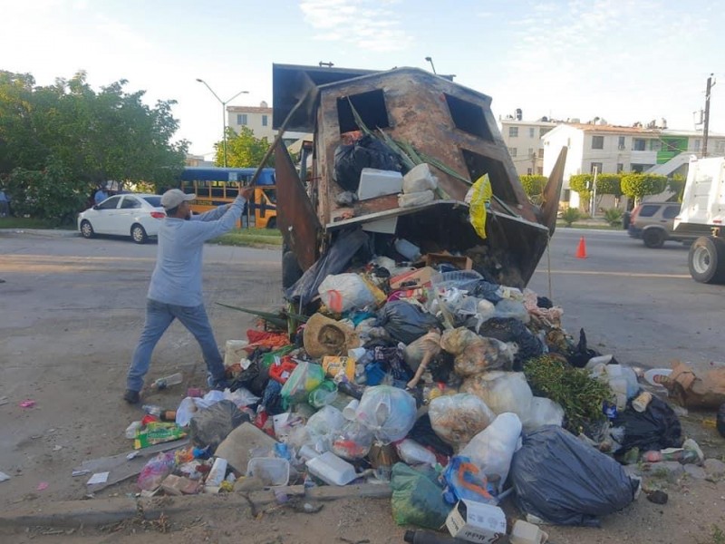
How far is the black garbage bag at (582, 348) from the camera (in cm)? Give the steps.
Edges: (582, 327), (578, 367)
Physical size ≈ 33.7 cm
Apparent size = √((582 - 578)² + (367 - 327)²) = 40 px
Focal length ≈ 600 px
Depth = focal length · physical size / apparent size = 600 · 33.7 / 40 = 505.5 cm
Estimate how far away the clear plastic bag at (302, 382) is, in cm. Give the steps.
Edges: (317, 363), (288, 403)
Physical size ≈ 33.8 cm
Apparent size = √((317 - 288)² + (403 - 363)²) = 49 px
Depth = focal length · physical size / apparent size = 600 · 33.8 / 49 = 413.9 cm
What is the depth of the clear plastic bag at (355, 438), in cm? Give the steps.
Edges: (331, 441), (373, 441)
Physical size ≈ 24.6 cm
Apparent size = 373 - 331 = 42 px
Depth = focal length · physical size / apparent size = 600 · 24.6 / 42 = 351.4 cm
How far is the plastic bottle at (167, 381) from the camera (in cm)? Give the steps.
Edges: (151, 387), (182, 376)
Physical size ≈ 27.9 cm
Apparent size = √((182 - 151)² + (387 - 376)²) = 33 px
Depth = focal length · physical size / apparent size = 600 · 27.9 / 33 = 507.3 cm
